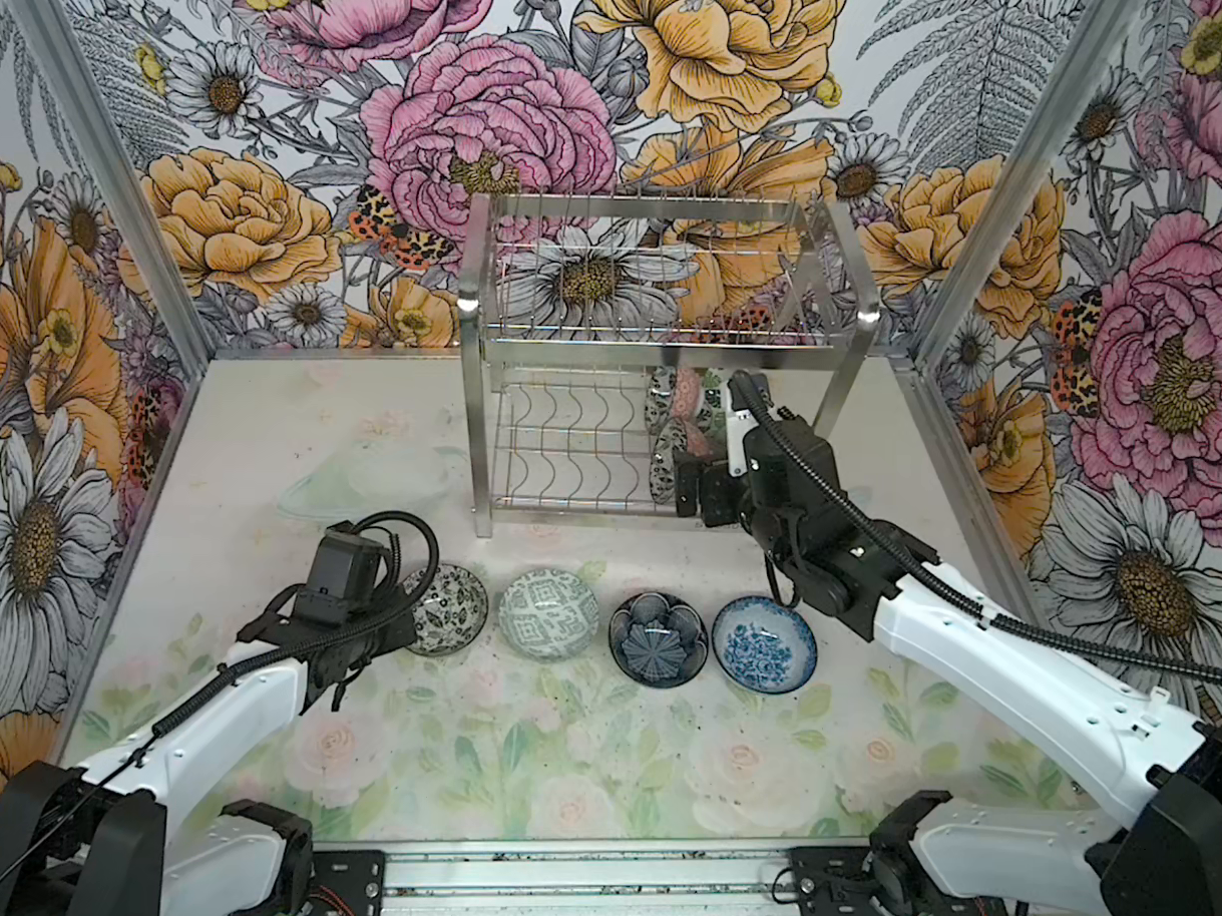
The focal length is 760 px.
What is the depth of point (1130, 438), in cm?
86.6
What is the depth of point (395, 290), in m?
1.171
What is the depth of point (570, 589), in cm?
92.3
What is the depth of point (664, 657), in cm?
89.6
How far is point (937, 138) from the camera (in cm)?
100.2
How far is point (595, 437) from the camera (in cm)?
108.0
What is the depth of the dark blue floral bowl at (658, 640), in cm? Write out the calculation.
True size ≈ 11.1 cm
Opposite edges: (658, 591), (658, 689)
Size in the image = 689 − 591 = 98 px
Depth = focal length × true size / size in the image = 760 × 11.1 / 98 = 86.1 cm
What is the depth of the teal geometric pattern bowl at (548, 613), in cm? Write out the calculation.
True size ≈ 11.4 cm
Opposite edges: (514, 579), (582, 647)
Size in the image = √((582 − 514)² + (647 − 579)²) = 96 px
Depth = focal length × true size / size in the image = 760 × 11.4 / 96 = 90.2 cm
